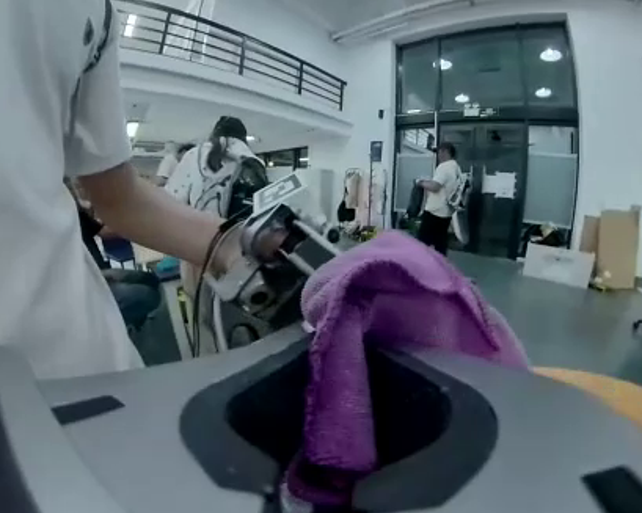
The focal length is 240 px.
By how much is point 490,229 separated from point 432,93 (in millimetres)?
3385

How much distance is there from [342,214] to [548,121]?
4.956m

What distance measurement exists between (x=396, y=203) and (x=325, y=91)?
3.411 meters

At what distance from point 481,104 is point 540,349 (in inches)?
186.15

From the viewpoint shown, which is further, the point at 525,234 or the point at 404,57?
the point at 404,57

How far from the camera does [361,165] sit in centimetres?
563.5

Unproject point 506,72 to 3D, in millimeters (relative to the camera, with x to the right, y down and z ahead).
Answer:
(3763, -3637, 3058)

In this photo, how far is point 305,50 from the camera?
436.4cm

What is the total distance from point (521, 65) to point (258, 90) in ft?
17.544

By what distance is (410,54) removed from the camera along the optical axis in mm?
4312

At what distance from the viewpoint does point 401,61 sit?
4.538 meters

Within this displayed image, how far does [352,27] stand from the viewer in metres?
4.369

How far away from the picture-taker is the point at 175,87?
109.55 inches

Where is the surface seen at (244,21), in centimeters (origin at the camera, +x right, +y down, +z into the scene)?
(-167.2, -454.8, 322.6)

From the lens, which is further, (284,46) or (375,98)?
(375,98)

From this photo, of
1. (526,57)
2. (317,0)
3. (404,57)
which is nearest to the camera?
(526,57)

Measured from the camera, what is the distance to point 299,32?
408.1cm

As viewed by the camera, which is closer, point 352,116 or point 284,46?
point 284,46

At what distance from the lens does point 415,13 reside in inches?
132.92

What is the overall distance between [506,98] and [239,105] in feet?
17.246

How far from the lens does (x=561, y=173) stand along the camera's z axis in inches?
114.16

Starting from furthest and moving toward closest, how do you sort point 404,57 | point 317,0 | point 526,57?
point 404,57 → point 317,0 → point 526,57

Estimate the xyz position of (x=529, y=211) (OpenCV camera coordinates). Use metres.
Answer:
(3.968, -0.738, 3.467)
